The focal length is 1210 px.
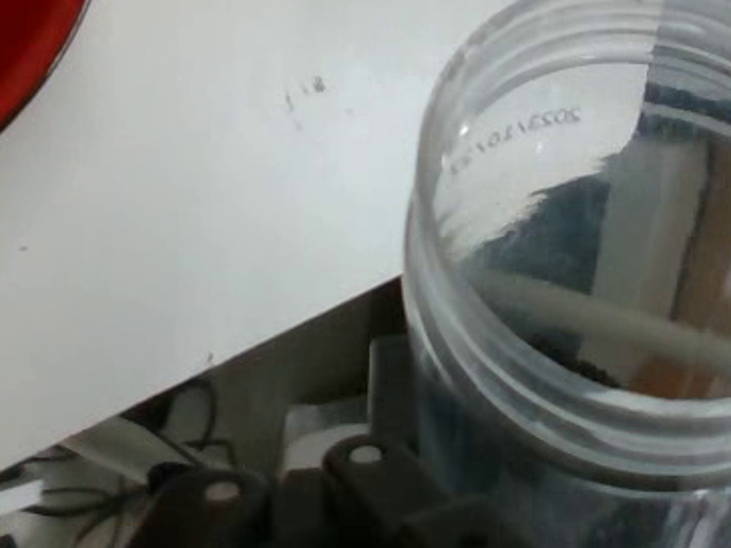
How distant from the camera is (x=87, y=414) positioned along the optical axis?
42.1 centimetres

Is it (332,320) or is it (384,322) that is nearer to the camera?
(332,320)

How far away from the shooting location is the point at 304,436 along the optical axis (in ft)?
5.401

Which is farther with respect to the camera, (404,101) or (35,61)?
(404,101)

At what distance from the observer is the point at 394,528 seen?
0.121 m

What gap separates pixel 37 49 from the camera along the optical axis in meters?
0.277

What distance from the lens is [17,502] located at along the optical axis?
1.172 m

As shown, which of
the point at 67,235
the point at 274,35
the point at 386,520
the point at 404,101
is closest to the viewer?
the point at 386,520

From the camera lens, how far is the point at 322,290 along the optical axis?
21.01 inches

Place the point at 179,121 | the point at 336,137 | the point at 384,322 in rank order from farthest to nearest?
the point at 384,322
the point at 336,137
the point at 179,121

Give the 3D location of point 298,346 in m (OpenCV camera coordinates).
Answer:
(-0.087, 0.094, 1.583)

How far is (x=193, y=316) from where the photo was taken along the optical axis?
1.501 feet

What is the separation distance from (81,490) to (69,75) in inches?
38.16

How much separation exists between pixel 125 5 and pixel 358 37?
0.457 ft

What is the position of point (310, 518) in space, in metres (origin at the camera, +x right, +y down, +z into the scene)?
(-0.006, 0.028, 0.141)

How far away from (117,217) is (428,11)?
20.2 cm

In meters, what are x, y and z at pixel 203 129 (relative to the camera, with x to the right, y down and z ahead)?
(-0.057, -0.051, 0.431)

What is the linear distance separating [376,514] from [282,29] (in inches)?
13.70

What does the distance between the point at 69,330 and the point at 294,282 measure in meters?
0.128

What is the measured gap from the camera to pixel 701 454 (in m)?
0.152

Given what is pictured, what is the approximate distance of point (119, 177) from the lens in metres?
0.401

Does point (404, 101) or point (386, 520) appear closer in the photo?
point (386, 520)

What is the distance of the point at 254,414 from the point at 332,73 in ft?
3.592
